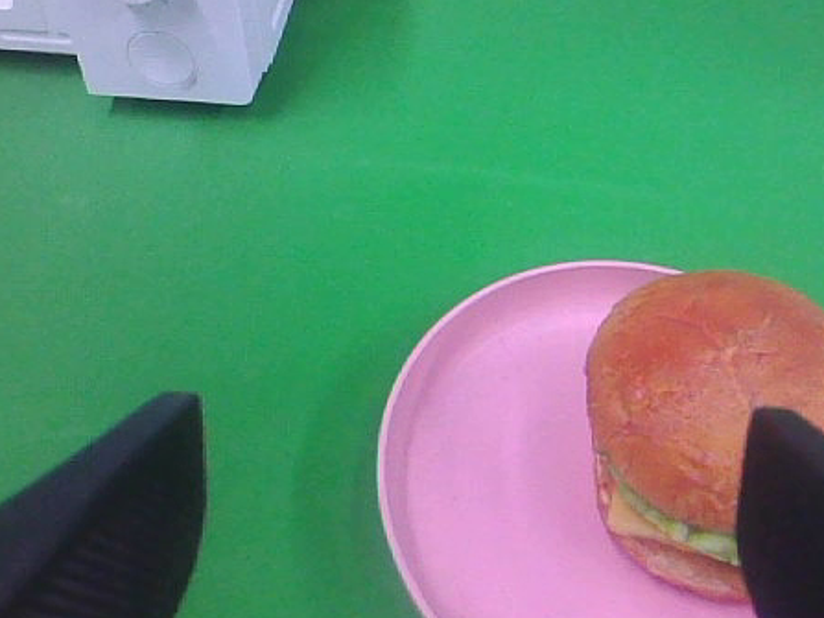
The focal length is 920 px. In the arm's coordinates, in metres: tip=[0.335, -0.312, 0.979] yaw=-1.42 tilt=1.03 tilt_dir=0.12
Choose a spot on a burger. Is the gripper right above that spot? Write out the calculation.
Burger: at (723, 404)
Where the gripper would land: below the image
Offset right in the image ~ 0.094 m
Offset up in the image ~ 0.092 m
Image right, in the arm's axes = (cos(yaw), sin(yaw)) = (cos(-1.42), sin(-1.42)) = (0.150, -0.989)
Image up, in the arm's axes = (-sin(yaw), cos(yaw)) = (0.989, 0.150)
Move = offset right * image right + offset up * image up = 0.094 * (0.150, -0.989) + 0.092 * (0.989, 0.150) = (0.105, -0.079) m
Goal = tip + move = (0.335, -0.312) + (0.105, -0.079) = (0.440, -0.391) m
Distance to move = sqrt(0.105**2 + (-0.079)**2) = 0.131 m
Lined up (within 0.02 m)? 0.131 >= 0.02, so no
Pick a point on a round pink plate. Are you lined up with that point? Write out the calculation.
Round pink plate: at (502, 517)
Where the gripper would land: below the image
Offset right in the image ~ 0.027 m
Offset up in the image ~ 0.086 m
Image right, in the arm's axes = (cos(yaw), sin(yaw)) = (cos(-1.42), sin(-1.42)) = (0.150, -0.989)
Image up, in the arm's axes = (-sin(yaw), cos(yaw)) = (0.989, 0.150)
Move = offset right * image right + offset up * image up = 0.027 * (0.150, -0.989) + 0.086 * (0.989, 0.150) = (0.089, -0.014) m
Goal = tip + move = (0.335, -0.312) + (0.089, -0.014) = (0.424, -0.326) m
Distance to move = sqrt(0.089**2 + (-0.014)**2) = 0.090 m
Lined up (within 0.02 m)? 0.090 >= 0.02, so no
